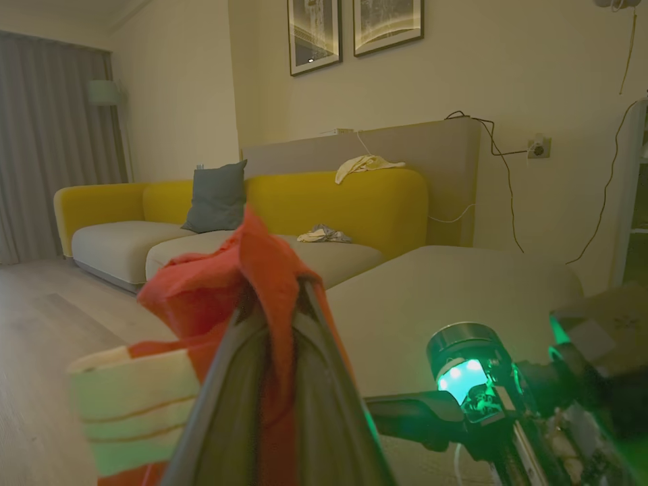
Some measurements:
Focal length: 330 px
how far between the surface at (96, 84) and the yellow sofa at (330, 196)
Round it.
302 cm
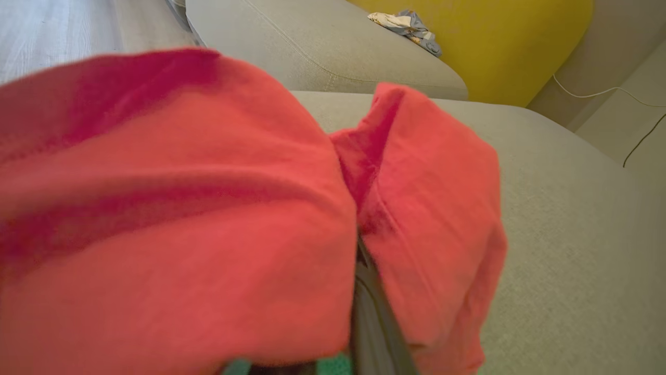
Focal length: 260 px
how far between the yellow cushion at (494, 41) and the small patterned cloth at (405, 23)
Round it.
25 cm
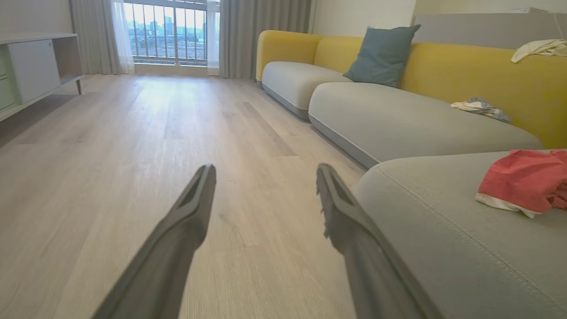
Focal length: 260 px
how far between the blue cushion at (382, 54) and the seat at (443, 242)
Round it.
165 cm
